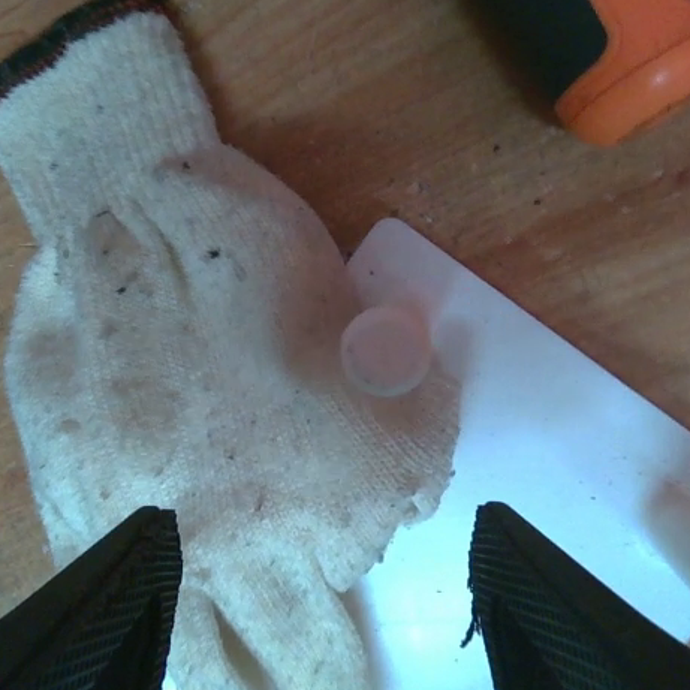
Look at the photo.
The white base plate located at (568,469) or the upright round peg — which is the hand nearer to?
The upright round peg.
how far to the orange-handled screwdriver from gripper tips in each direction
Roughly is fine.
Right 0.05 m, then up 0.07 m, then forward 0.05 m.
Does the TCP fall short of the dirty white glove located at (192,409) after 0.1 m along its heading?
No.
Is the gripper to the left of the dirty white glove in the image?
No.
